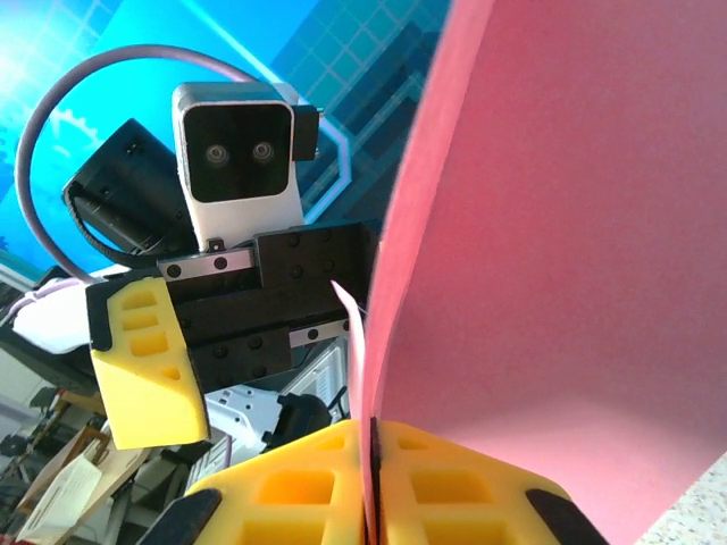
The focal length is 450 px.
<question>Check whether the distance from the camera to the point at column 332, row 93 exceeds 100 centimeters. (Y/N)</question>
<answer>N</answer>
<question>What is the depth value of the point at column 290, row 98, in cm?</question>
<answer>18 centimeters</answer>
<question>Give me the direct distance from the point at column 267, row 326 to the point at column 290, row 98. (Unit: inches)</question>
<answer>4 inches</answer>
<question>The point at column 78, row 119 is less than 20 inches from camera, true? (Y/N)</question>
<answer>N</answer>
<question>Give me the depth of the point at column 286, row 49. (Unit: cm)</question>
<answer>65 centimeters</answer>
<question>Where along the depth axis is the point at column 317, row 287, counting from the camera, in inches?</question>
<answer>9 inches</answer>
